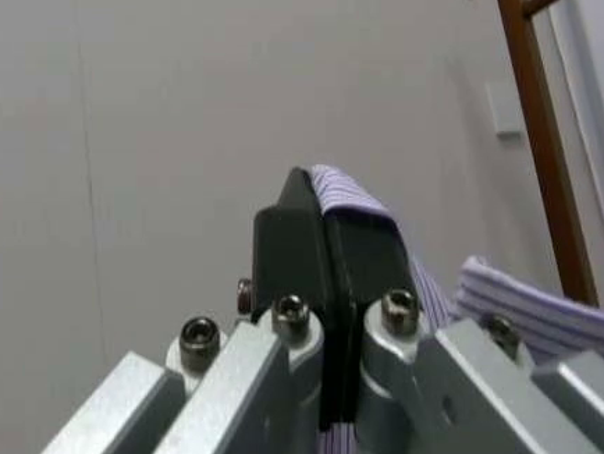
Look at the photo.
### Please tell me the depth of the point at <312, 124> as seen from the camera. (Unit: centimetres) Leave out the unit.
76.3

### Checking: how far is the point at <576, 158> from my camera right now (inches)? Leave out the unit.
45.6

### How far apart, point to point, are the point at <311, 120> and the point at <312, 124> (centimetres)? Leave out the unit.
0.6

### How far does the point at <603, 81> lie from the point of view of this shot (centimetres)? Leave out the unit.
116.4

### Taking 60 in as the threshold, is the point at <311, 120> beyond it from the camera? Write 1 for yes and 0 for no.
0

